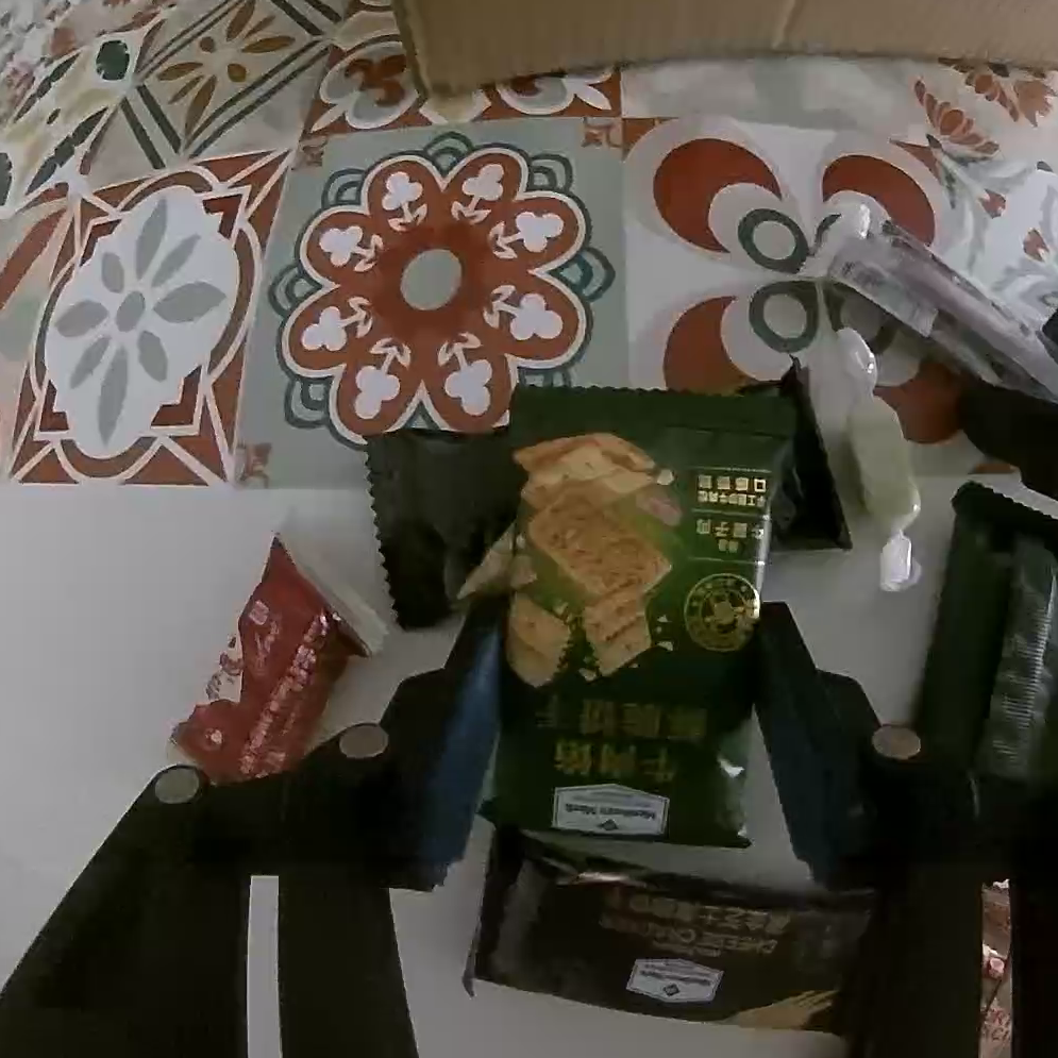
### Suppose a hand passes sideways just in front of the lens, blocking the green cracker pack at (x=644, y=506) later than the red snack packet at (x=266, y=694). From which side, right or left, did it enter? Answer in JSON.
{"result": "left"}

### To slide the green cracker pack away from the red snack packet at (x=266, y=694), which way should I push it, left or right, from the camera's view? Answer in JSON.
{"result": "right"}

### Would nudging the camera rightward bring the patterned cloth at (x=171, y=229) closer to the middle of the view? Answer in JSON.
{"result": "no"}

